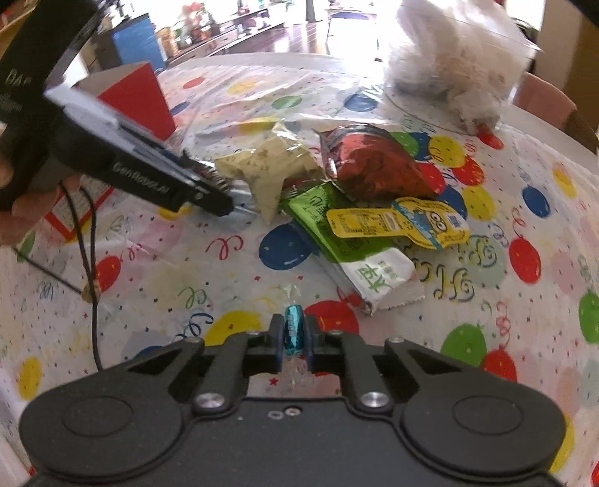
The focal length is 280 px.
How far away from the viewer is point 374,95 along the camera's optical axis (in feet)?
1.077

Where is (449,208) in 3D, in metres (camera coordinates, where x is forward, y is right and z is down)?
(0.204, 0.129, -0.040)

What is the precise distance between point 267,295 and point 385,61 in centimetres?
35.2

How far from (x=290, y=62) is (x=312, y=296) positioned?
0.451m

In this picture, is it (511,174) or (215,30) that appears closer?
(511,174)

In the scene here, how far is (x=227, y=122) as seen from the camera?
31.9 cm

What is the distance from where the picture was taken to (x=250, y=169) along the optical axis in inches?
7.75

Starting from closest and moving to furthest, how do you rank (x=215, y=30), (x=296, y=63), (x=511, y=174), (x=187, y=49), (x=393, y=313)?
(x=393, y=313) → (x=511, y=174) → (x=296, y=63) → (x=187, y=49) → (x=215, y=30)

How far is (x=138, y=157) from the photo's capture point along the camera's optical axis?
110 millimetres

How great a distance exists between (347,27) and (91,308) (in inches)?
148.64

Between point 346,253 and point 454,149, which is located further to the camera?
point 454,149

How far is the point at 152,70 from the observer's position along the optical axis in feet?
0.805

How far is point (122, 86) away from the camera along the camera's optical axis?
224 mm

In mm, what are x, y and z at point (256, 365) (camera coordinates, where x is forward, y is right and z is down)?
(89, -12, 37)

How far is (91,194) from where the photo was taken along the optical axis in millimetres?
251

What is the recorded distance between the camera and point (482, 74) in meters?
0.201

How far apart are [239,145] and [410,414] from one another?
0.295 metres

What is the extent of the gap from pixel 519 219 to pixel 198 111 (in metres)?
0.420

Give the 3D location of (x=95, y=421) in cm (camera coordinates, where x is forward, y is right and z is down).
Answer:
(4.1, -4.2, 3.5)

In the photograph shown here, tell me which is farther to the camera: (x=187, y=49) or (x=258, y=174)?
(x=187, y=49)

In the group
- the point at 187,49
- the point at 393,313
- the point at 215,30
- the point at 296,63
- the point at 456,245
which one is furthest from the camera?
the point at 215,30

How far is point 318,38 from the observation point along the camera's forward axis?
2773 mm

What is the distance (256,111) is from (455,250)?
0.285m
